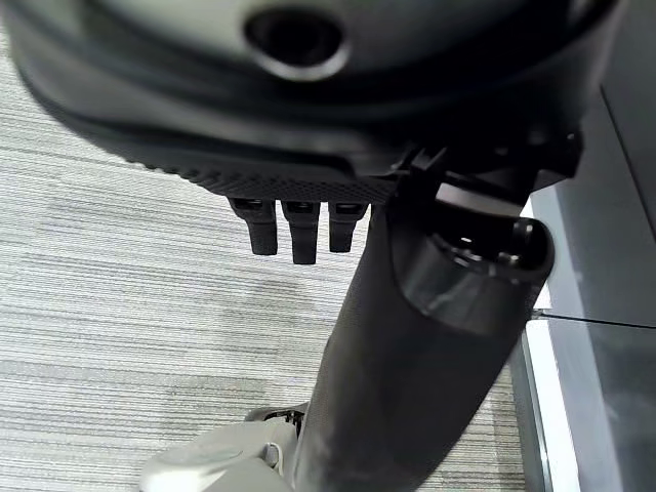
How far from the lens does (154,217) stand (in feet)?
2.041

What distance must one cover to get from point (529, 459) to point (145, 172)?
0.930 meters

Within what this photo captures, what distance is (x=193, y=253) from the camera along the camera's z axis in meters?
0.612

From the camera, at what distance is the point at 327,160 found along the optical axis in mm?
67

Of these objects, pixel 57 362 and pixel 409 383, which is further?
pixel 57 362

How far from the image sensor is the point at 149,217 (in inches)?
24.42

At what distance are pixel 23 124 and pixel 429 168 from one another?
925 millimetres

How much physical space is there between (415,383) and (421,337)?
0.014 meters

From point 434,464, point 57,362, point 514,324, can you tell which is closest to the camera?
point 514,324

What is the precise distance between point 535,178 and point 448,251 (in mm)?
24

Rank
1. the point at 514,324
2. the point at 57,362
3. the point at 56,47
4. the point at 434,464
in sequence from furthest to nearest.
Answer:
the point at 57,362, the point at 434,464, the point at 514,324, the point at 56,47

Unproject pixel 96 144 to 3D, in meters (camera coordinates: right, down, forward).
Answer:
(-0.050, -0.023, 0.064)

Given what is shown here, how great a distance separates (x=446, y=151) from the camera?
6.5 centimetres

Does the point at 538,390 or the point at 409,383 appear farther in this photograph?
the point at 538,390

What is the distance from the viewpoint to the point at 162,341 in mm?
548

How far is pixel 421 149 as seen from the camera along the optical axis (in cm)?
6.5

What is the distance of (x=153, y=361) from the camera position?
53.5 cm

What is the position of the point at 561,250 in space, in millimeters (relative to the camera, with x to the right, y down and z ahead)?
(402, -13, 570)

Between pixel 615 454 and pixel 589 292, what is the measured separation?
9.77 inches

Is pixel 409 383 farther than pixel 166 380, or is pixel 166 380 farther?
pixel 166 380

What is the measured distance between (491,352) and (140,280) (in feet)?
2.121

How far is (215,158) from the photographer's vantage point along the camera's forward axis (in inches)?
2.64

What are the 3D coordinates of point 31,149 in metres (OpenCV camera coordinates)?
(-0.626, -0.219, 0.625)
